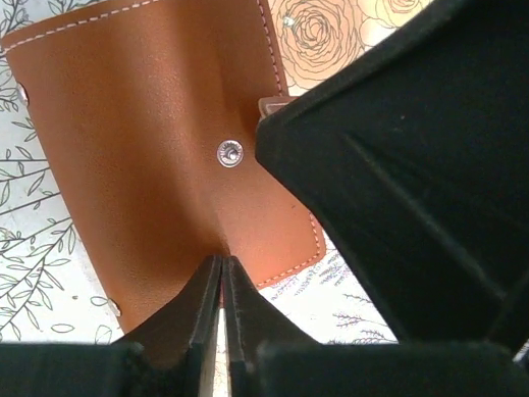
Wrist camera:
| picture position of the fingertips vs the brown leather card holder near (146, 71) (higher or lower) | lower |
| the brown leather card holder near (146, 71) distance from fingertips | 66 mm |
